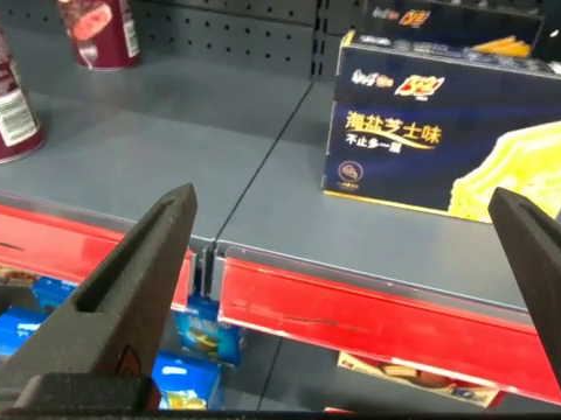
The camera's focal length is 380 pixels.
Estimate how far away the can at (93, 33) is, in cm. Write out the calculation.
True size ≈ 6.0 cm
Endpoints: (70, 38), (133, 26)
Apparent size = √((133 − 70)² + (38 − 26)²) = 64 px
Depth = focal length × true size / apparent size = 380 × 6.0 / 64 = 35.6 cm
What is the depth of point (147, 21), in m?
0.44
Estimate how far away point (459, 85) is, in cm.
21.5
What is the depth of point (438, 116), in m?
0.23
